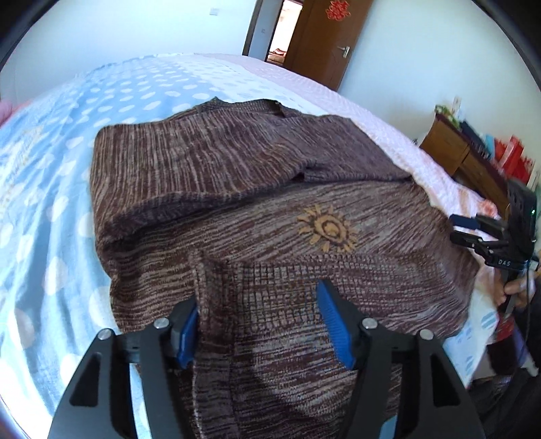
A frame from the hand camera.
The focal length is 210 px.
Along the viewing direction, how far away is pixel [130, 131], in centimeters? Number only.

17.2

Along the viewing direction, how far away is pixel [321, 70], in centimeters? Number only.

186.4

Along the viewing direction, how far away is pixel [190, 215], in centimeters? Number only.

14.2

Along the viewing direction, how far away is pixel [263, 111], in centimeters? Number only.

28.9

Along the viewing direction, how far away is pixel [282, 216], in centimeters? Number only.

15.7

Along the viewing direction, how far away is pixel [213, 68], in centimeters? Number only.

48.9

